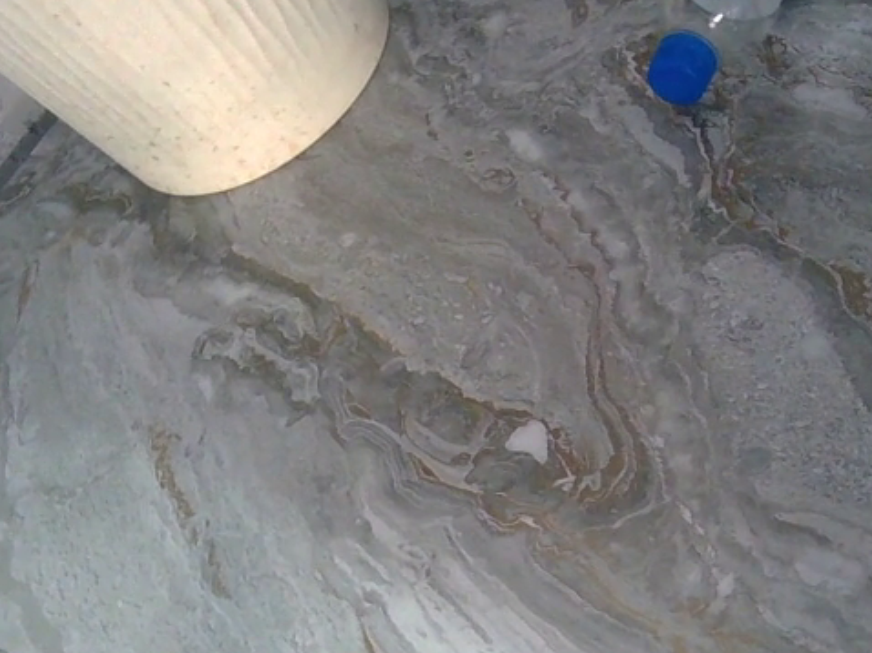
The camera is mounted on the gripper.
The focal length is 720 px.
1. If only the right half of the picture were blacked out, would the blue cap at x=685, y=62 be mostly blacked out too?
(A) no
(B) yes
B
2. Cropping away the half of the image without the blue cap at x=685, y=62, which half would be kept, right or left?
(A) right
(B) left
A
